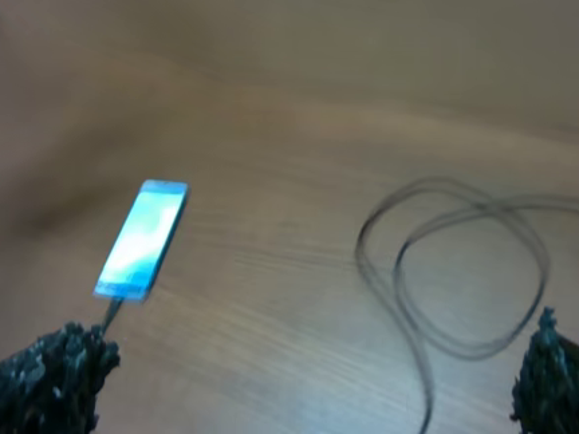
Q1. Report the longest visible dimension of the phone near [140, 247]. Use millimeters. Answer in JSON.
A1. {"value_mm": 178}

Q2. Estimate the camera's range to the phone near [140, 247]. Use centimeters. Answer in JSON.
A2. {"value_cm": 58.8}

